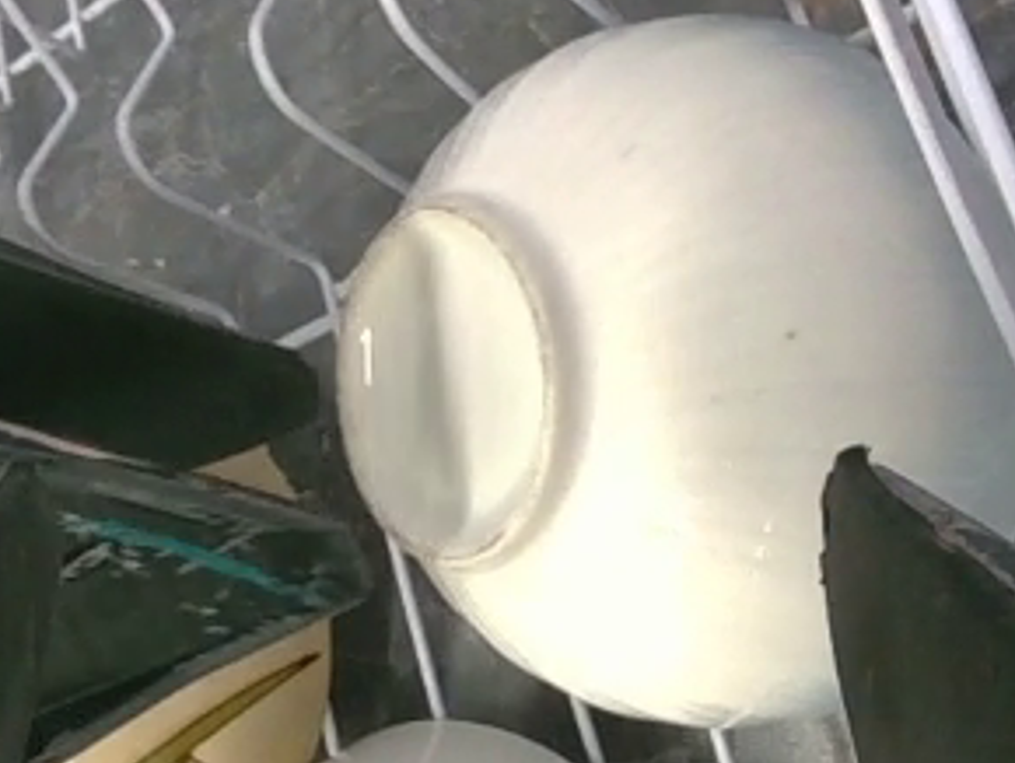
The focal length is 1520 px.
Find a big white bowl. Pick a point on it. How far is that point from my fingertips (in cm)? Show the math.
Where the fingertips would meet: pixel (434, 497), depth ≈ 15.0 cm
Big white bowl: pixel (659, 295), depth ≈ 20.2 cm
Forward = object depth - fingertip depth = 20.2 - 15.0 = 5.2 cm
Right of the fingertips ≈ 2.9 cm
Down from the fingertips ≈ -2.1 cm
Total distance = √(forward² + right² + down²) = √(5.2² + 2.9² + (-2.1)²) = 6.3 cm
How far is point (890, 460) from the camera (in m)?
0.20
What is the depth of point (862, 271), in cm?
20.3
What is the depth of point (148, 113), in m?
0.41
